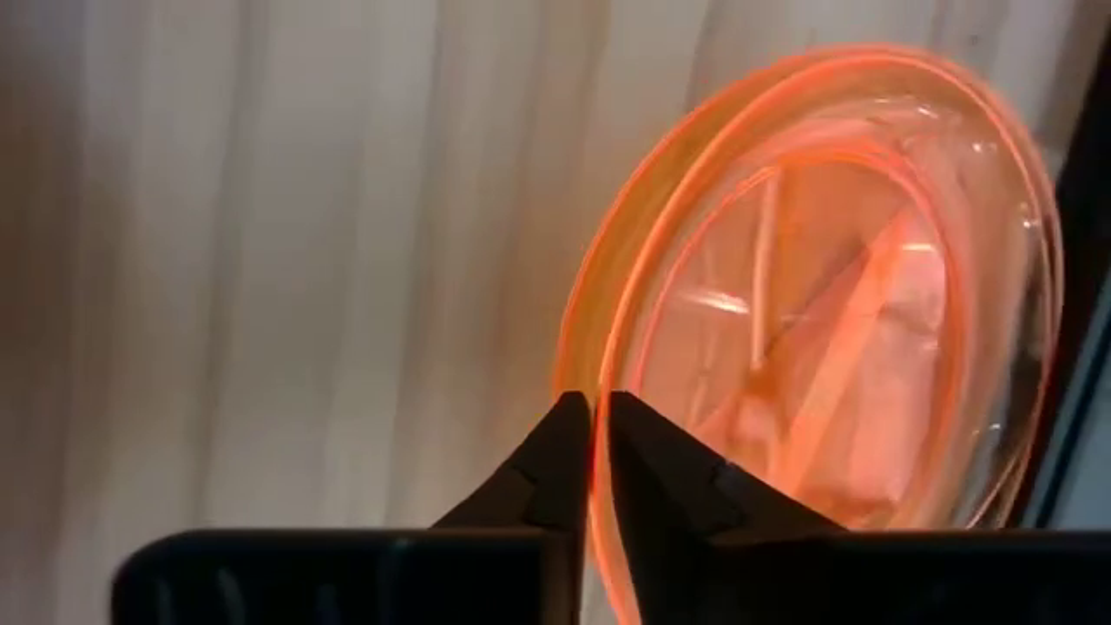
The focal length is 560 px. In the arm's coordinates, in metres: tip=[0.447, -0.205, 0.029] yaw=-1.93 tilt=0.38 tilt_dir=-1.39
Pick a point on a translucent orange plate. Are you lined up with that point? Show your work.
Translucent orange plate: pixel (816, 296)
Spot straight below the gripper: (567, 380)
Gap right in the picture ≈ 0.071 m
Gap up in the picture ≈ 0.017 m
Picture right, in the arm's axes = (cos(yaw), sin(yaw)) = (cos(-1.93), sin(-1.93)) = (-0.352, -0.936)
Picture up, in the arm's axes = (-sin(yaw), cos(yaw)) = (0.936, -0.352)
Move = gap right · picture right + gap up · picture up = 0.071 · (-0.352, -0.936) + 0.017 · (0.936, -0.352) = (-0.009, -0.072) m
Goal = tip + move = (0.447, -0.205) + (-0.009, -0.072) = (0.438, -0.277) m
Distance to move = √((-0.009)² + (-0.072)²) = 0.073 m
Lined up (within 0.02 m)? 0.073 ≥ 0.02, so no
